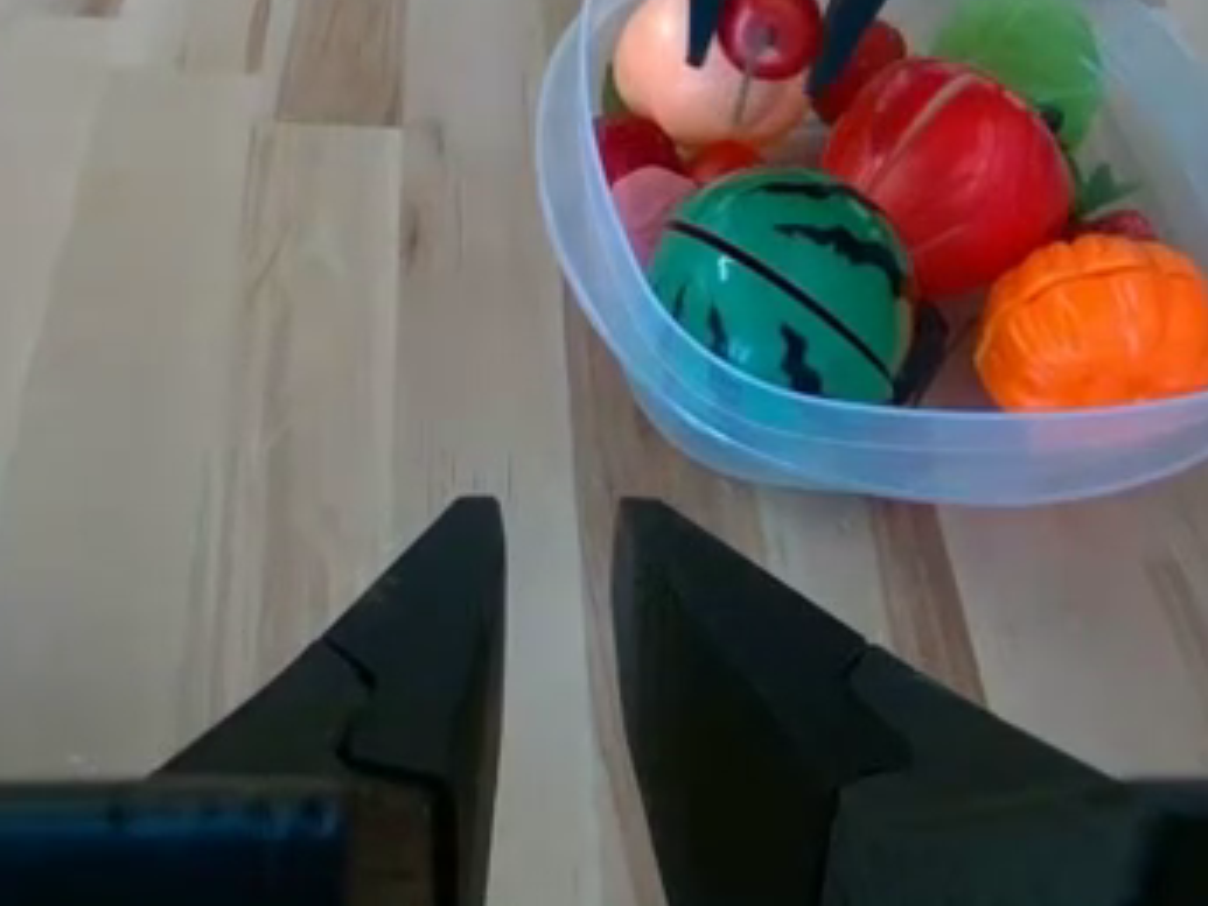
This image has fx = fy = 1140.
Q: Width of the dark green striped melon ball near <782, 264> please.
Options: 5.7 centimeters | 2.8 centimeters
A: 5.7 centimeters
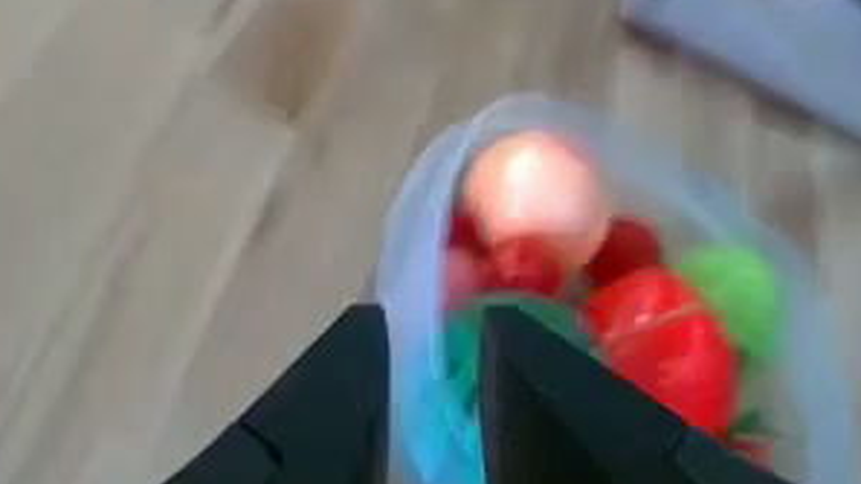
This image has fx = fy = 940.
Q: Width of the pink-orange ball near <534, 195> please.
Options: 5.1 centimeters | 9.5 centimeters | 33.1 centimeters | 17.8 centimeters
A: 5.1 centimeters
